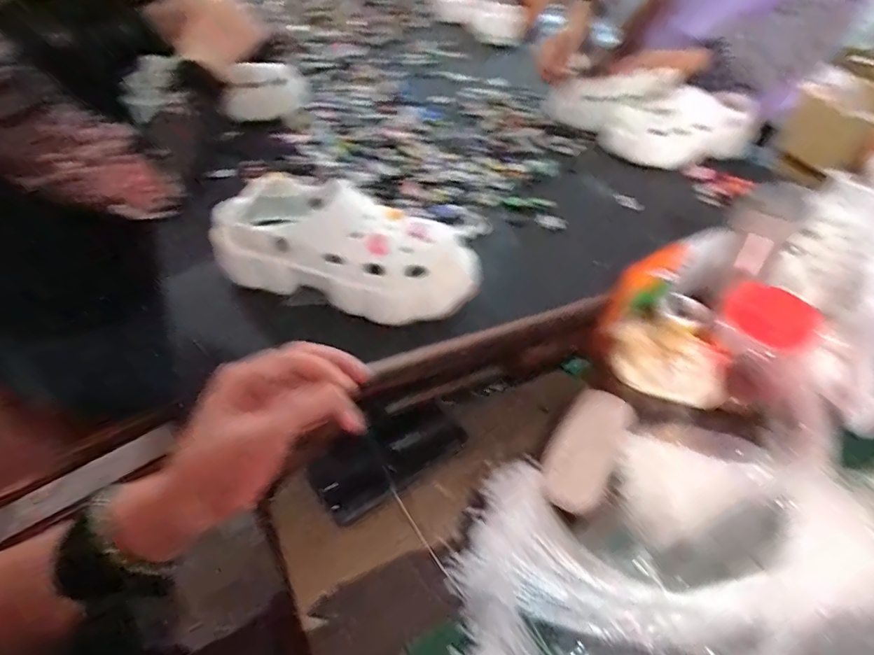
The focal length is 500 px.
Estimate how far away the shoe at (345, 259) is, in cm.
53.3
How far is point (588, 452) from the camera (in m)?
0.50
